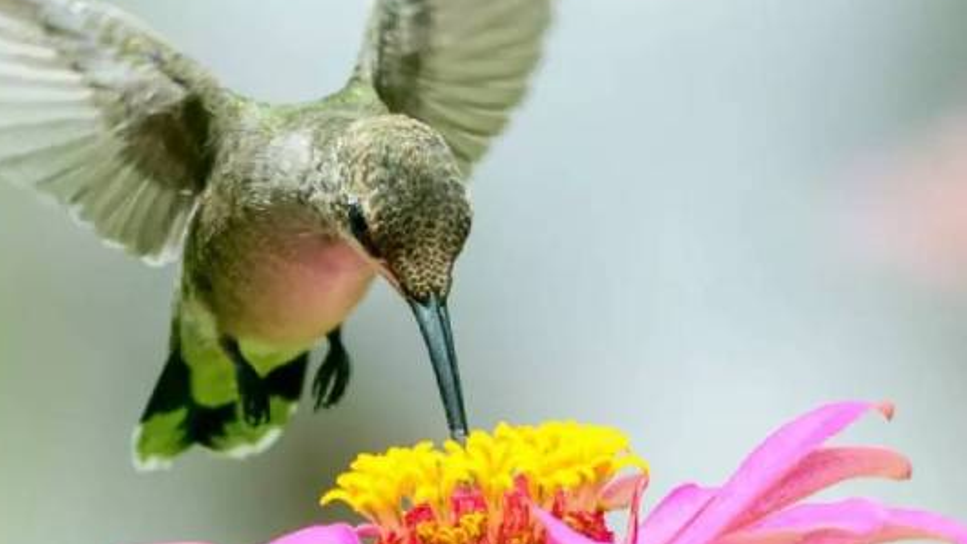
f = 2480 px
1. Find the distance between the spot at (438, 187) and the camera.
roughly 25.2 centimetres
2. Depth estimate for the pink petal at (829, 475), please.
roughly 22.5 centimetres
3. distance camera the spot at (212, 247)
roughly 31.1 centimetres
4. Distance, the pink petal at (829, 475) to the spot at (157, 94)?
roughly 11.6 centimetres
